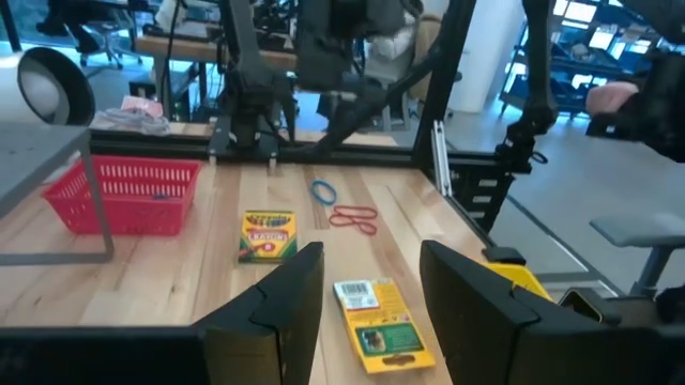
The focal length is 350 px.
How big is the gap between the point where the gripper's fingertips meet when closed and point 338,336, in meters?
0.264

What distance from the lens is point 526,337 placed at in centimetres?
5.6

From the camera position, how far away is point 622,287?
75.54 inches

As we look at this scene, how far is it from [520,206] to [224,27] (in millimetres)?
2524

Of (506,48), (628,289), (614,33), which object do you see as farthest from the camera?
(614,33)

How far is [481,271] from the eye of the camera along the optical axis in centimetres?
8.2

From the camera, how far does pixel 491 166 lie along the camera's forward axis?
2.527ft

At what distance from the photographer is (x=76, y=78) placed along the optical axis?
1.613 feet

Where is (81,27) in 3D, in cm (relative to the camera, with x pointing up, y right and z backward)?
(163.6, -254.8, -332.3)

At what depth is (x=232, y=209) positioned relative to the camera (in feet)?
1.674

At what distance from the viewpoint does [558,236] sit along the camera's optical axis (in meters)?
2.281

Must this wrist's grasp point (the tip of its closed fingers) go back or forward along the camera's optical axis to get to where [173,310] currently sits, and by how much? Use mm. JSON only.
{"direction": "forward", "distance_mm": 232}

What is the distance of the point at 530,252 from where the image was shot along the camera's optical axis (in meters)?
2.095

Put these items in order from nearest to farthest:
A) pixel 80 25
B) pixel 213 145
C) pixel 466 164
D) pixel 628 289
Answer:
pixel 213 145, pixel 466 164, pixel 628 289, pixel 80 25

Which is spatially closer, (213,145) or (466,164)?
(213,145)

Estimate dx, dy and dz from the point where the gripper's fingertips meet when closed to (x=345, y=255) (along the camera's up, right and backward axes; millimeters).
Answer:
(-59, -10, -347)

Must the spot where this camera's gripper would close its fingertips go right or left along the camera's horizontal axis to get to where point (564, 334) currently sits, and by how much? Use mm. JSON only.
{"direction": "right", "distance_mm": 21}

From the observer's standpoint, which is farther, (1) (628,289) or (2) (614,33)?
(2) (614,33)

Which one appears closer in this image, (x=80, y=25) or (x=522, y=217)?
(x=522, y=217)

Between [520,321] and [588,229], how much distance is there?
9.657 ft

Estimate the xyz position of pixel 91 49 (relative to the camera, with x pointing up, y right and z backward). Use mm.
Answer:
(1475, -2553, -3456)

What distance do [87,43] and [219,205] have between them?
4056 millimetres

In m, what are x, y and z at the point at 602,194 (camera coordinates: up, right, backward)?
(0.016, 2.286, -3.048)

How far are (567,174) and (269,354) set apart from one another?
3.979 metres

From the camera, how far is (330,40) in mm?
412

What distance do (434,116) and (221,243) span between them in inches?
18.32

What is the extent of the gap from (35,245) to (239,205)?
0.774ft
